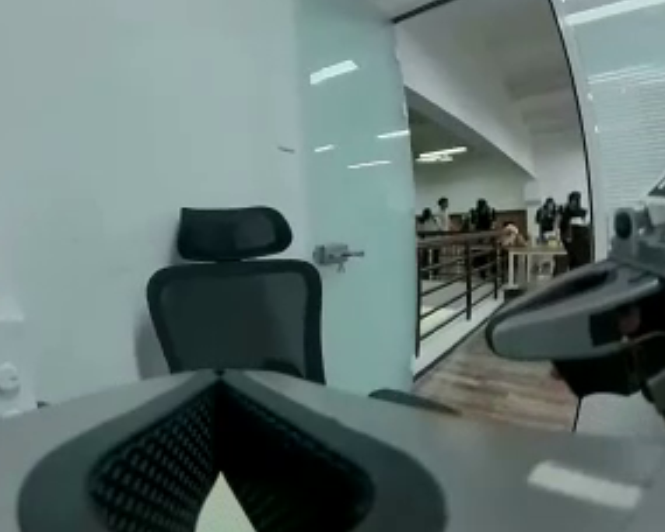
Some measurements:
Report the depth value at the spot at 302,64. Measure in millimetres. 1368 millimetres
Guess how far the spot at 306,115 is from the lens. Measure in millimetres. 1394 millimetres
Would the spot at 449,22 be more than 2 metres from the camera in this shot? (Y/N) Y
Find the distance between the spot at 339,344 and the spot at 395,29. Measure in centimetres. 196.9 centimetres
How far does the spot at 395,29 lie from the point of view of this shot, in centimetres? 205.6 centimetres
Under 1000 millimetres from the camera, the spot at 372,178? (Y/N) N
